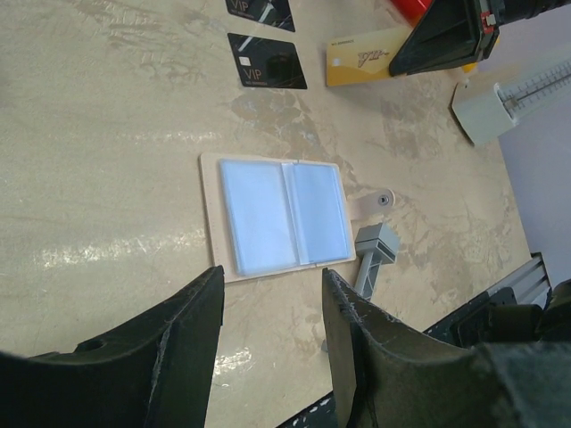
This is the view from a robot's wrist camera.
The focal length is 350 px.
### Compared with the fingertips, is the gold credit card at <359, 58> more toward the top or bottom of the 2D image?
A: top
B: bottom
A

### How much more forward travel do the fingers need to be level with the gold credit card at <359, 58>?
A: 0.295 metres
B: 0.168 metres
A

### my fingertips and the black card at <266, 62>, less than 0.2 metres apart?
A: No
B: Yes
A

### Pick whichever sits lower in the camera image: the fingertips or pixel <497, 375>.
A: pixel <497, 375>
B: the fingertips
A

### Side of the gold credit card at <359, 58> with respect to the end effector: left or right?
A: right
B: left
A

